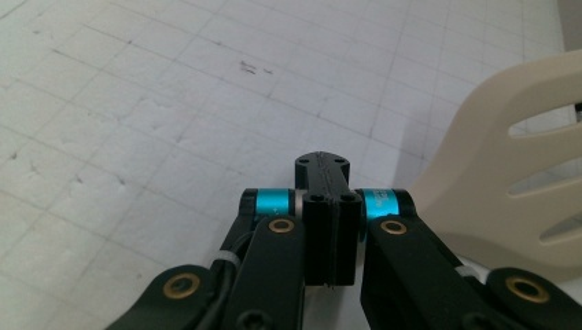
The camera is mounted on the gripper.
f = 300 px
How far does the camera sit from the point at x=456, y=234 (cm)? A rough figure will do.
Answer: about 10 cm
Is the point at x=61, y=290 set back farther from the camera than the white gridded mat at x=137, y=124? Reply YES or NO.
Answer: NO
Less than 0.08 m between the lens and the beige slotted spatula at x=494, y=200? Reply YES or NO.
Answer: NO
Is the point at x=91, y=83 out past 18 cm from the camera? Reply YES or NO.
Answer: NO
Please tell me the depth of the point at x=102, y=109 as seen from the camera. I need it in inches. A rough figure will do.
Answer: about 5 in
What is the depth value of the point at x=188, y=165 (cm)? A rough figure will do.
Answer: about 11 cm
